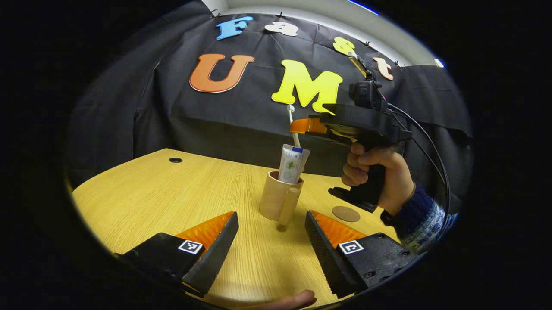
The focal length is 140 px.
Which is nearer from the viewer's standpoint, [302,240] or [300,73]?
[302,240]

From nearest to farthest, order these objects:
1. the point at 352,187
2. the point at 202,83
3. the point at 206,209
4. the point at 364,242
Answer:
the point at 364,242 → the point at 352,187 → the point at 206,209 → the point at 202,83

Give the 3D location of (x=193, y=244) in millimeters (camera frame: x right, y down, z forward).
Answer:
(-55, 68, 64)

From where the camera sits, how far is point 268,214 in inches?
9.78

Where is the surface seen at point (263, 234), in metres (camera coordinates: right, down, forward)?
(-0.018, 0.143, 0.192)

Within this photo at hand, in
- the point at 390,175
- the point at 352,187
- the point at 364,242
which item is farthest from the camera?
the point at 352,187

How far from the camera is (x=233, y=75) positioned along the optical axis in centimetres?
51.4

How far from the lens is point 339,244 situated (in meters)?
0.069

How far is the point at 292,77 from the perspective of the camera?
0.555m

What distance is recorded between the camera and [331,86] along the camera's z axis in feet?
1.930

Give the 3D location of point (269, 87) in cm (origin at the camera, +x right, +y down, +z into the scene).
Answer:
(-2.3, -36.3, 55.5)

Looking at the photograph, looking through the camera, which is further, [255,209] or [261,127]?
[261,127]

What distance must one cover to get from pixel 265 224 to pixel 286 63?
29.46 inches

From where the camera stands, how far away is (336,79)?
58.4 centimetres

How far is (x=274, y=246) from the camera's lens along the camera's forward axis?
16.8 cm

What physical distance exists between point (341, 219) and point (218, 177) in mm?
365

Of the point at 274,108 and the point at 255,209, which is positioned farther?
the point at 274,108

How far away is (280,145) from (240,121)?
0.212 meters

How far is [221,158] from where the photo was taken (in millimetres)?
587

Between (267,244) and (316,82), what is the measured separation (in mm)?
739

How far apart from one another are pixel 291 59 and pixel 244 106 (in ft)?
1.284

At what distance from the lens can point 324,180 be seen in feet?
2.003

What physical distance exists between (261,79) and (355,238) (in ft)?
2.244
